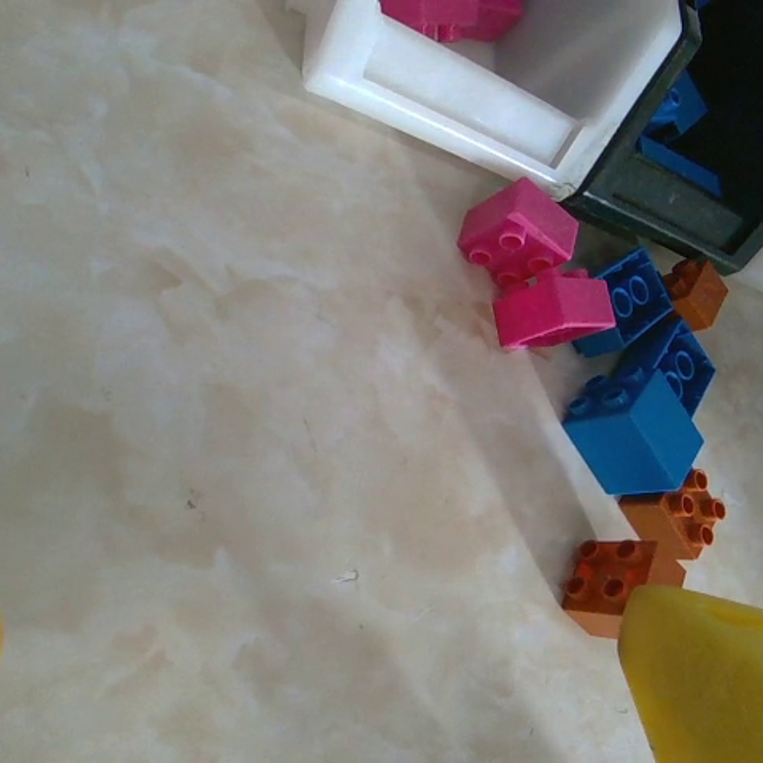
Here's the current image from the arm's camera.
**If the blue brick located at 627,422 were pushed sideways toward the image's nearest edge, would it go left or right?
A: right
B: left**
A

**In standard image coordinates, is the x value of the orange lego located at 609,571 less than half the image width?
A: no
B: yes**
A

